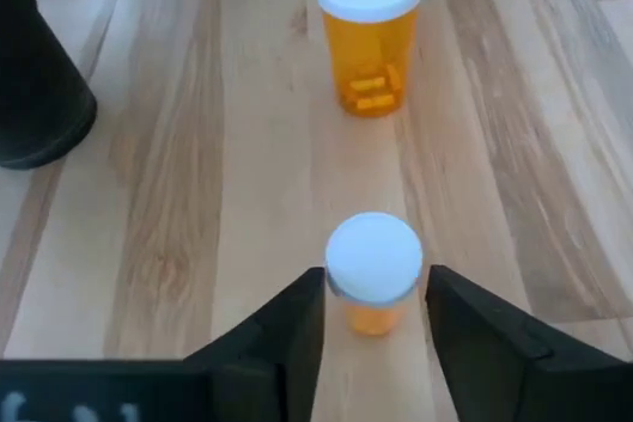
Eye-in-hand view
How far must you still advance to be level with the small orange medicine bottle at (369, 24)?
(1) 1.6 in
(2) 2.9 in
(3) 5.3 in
2
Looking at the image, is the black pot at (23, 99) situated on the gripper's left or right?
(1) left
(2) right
1
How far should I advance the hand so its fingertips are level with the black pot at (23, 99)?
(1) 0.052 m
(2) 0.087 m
2
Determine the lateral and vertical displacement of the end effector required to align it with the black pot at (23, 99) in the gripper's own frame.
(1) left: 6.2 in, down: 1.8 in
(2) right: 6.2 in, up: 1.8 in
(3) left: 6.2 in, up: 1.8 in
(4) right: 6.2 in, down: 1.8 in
3
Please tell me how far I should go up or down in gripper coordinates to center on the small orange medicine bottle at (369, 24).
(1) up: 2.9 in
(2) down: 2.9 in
1
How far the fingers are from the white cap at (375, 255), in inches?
0.4 in
